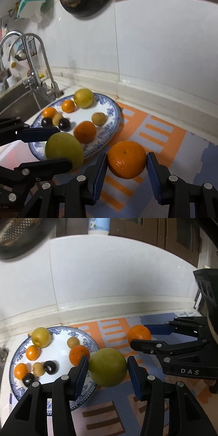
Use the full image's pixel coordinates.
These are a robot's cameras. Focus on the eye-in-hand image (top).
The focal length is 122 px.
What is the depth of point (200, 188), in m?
0.064
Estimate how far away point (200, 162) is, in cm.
16.5
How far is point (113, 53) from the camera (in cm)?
25.3
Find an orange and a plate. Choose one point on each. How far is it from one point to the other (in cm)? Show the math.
Orange: at (127, 159), depth ≈ 10.2 cm
Plate: at (113, 109), depth ≈ 25.7 cm
Gap across the image ≈ 6.7 cm
Depth gap = 25.7 - 10.2 = 15.5 cm
Total distance = √(gap across the image² + depth gap²) = √(6.7² + 15.5²) = 16.9 cm
